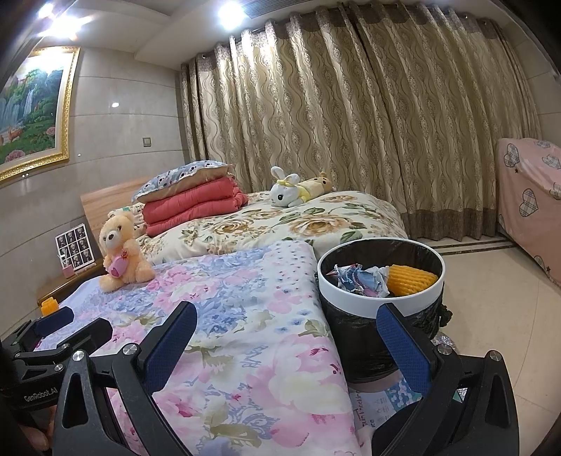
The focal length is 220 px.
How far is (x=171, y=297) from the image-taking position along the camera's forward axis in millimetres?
396

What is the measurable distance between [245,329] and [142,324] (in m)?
0.21

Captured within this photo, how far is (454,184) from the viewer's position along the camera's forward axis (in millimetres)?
1242

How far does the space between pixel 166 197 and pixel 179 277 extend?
2.419 ft

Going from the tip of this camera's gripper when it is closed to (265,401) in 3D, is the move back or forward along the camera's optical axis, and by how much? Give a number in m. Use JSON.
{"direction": "forward", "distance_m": 0.029}

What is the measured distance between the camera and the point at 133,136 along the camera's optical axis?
1340mm

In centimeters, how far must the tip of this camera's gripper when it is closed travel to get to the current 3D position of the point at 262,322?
17.0

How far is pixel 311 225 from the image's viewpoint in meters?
0.63

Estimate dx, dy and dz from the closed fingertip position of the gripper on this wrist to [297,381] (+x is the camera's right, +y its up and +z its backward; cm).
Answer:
(1.1, -10.0, -4.8)

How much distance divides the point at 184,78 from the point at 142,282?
2.27m

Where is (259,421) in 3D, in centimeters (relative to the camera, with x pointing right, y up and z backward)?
(-2.2, -15.5, -13.6)

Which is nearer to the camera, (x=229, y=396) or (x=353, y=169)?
(x=229, y=396)

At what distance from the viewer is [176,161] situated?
1866 mm

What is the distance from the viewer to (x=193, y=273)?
20.05 inches

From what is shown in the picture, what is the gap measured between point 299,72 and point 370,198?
1295 mm

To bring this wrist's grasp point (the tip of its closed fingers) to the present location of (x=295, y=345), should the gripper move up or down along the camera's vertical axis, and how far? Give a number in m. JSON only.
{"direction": "down", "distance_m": 0.082}

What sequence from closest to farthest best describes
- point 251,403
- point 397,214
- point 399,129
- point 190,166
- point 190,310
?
1. point 190,310
2. point 251,403
3. point 190,166
4. point 397,214
5. point 399,129

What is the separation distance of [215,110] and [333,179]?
1289 mm

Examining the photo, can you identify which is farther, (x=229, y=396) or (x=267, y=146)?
(x=267, y=146)

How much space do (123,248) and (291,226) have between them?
0.50m

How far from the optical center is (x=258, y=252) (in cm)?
55.7

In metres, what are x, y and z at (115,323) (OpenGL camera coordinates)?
(-0.337, -0.164, -0.307)

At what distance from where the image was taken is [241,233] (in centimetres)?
73.8

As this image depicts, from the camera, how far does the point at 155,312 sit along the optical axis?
342 mm

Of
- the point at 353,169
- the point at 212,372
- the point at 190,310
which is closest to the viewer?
the point at 190,310

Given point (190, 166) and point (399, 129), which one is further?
point (399, 129)

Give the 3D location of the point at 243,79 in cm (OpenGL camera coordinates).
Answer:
(-37.5, 143.8, -150.7)
